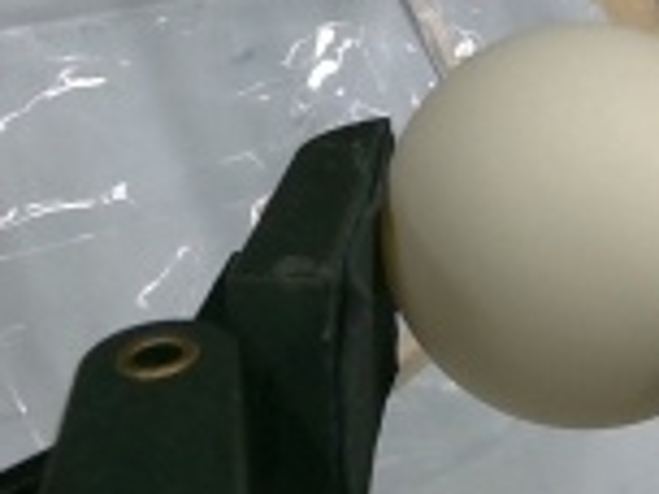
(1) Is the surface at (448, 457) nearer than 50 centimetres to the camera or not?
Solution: yes
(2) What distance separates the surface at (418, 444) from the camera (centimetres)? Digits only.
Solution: 35
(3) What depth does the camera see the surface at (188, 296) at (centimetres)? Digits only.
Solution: 36
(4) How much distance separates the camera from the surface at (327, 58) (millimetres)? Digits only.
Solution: 410
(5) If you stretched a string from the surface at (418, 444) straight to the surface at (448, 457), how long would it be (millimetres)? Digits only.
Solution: 12
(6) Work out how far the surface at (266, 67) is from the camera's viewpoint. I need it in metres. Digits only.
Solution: 0.40
